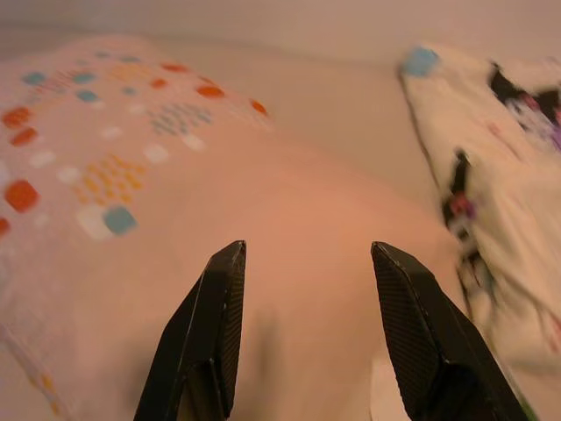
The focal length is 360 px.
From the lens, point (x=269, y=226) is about 32.3 cm away.
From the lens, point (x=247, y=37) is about 86.3 cm away.
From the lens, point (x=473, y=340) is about 7.2 cm away.
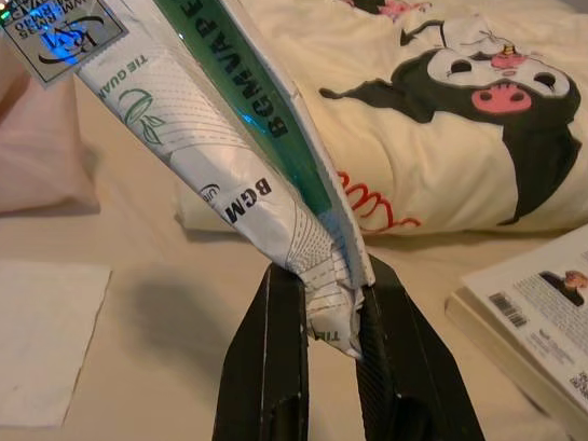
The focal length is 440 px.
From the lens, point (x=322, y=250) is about 8.7 cm away.
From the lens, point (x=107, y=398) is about 22.7 cm away.
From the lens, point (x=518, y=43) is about 44.9 cm away.
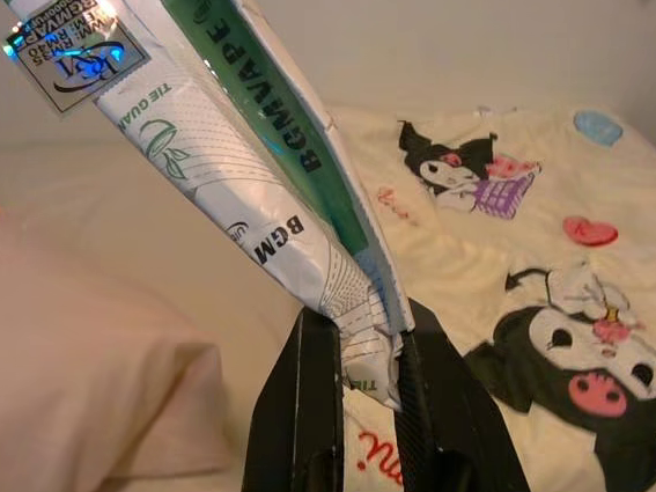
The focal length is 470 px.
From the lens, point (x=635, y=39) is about 88.7 cm away.
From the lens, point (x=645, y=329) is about 45.9 cm away.
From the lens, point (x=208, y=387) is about 38.7 cm away.
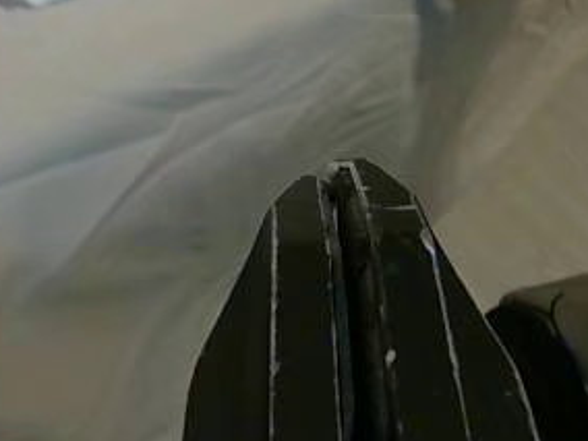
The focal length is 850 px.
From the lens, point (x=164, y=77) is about 24.7 cm away.
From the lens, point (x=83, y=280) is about 24.3 cm away.
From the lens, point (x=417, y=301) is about 7.7 cm away.
